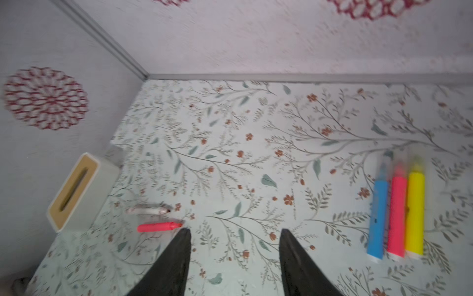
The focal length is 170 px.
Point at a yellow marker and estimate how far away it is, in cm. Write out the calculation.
Location: (416, 185)
Opposite edges: (413, 257), (416, 155)
Apparent span = √((416 − 413)² + (257 − 155)²) = 102 px
True span ≈ 12.5 cm
Distance from the camera = focal length × true span ÷ apparent span = 170 × 12.5 ÷ 102 = 20.8 cm
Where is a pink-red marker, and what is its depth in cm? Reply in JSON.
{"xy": [165, 226], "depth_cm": 34.4}
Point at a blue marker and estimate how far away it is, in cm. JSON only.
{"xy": [380, 189], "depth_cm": 22.7}
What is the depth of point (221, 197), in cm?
33.0
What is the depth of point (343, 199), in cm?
25.0
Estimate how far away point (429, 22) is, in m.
0.239
